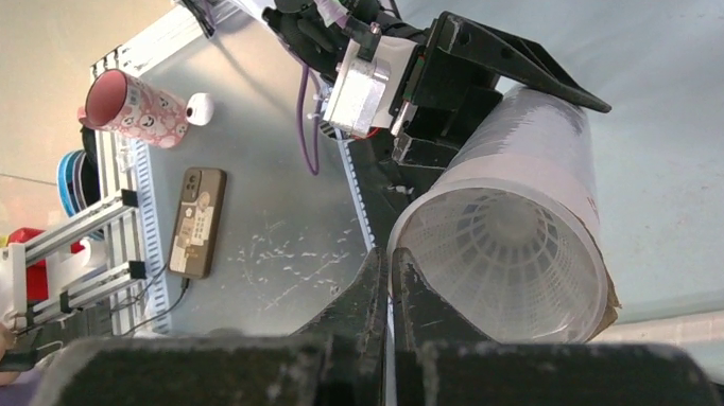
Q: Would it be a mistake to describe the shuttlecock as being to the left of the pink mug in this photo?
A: Yes.
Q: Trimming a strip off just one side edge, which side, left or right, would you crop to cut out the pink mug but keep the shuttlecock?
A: Left.
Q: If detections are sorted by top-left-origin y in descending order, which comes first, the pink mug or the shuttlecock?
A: The shuttlecock.
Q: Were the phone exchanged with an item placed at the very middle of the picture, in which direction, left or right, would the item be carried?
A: Left.
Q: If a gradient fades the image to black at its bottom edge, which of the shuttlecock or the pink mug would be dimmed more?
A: The shuttlecock.
